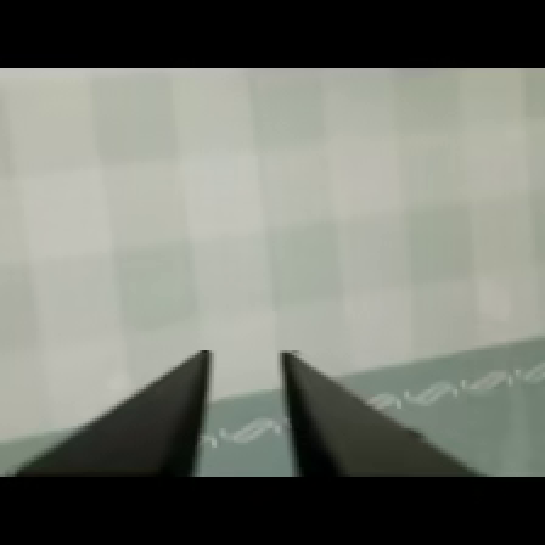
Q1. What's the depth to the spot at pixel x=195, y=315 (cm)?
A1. About 30.2 cm

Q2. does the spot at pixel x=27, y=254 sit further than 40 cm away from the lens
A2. No

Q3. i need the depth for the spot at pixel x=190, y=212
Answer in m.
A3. About 0.297 m

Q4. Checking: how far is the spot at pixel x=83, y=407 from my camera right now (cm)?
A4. About 29.2 cm

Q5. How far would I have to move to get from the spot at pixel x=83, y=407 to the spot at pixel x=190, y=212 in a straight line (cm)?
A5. About 11.2 cm

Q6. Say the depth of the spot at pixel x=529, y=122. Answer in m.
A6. About 0.331 m

